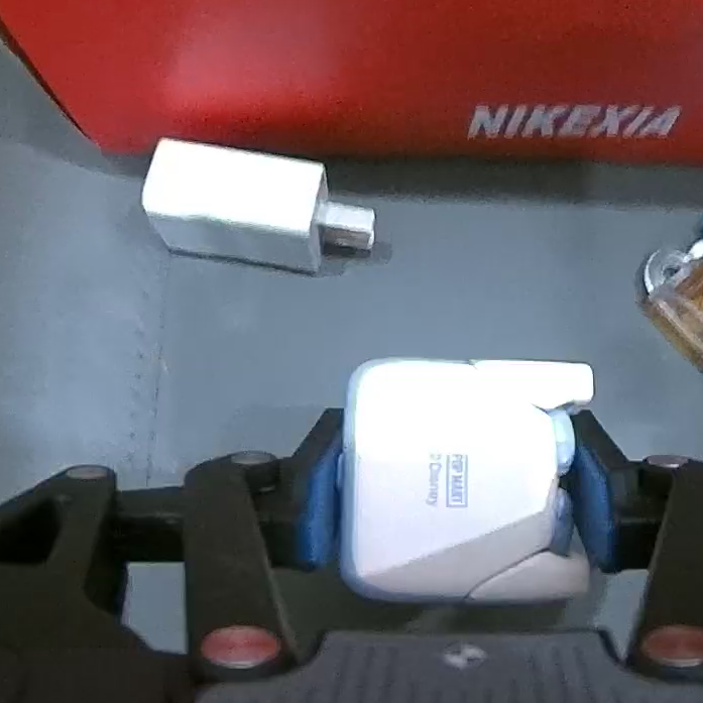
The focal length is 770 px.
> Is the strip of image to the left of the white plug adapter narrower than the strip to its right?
Yes
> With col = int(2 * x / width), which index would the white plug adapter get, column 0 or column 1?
Column 0
